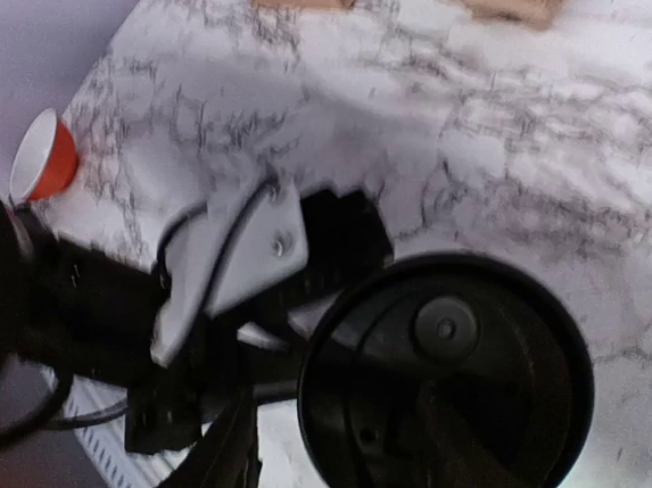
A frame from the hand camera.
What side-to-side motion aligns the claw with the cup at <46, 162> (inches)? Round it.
left by 12 inches

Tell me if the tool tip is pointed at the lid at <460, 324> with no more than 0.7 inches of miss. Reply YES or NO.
NO

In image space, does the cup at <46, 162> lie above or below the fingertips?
above

